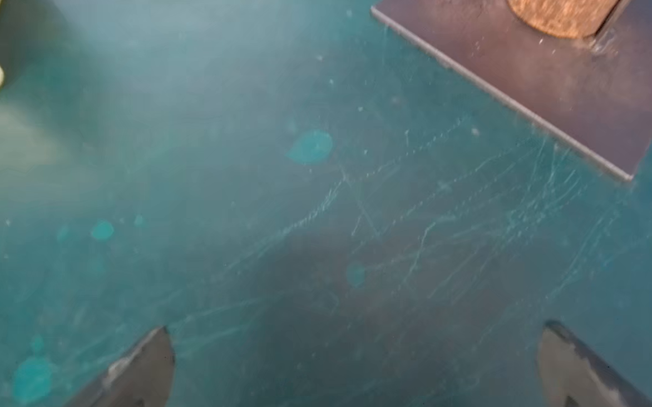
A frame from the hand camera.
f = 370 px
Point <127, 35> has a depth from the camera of 199 millimeters.
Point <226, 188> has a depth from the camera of 163 millimeters.
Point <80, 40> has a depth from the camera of 198 millimeters.
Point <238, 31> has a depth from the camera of 200 millimeters.
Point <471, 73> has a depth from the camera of 186 millimeters.
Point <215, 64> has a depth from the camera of 191 millimeters.
